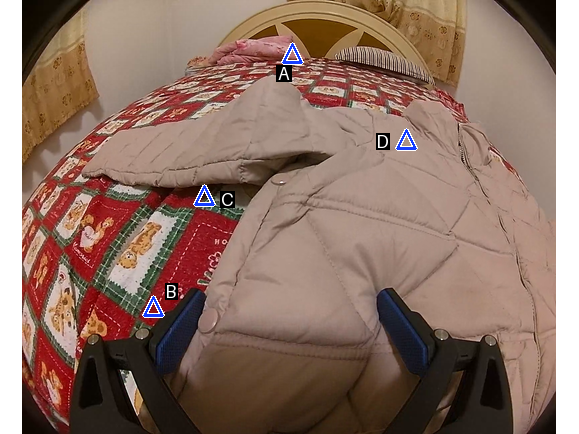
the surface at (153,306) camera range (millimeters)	102
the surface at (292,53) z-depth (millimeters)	874
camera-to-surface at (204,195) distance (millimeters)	161
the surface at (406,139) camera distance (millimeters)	219
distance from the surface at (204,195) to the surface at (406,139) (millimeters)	245
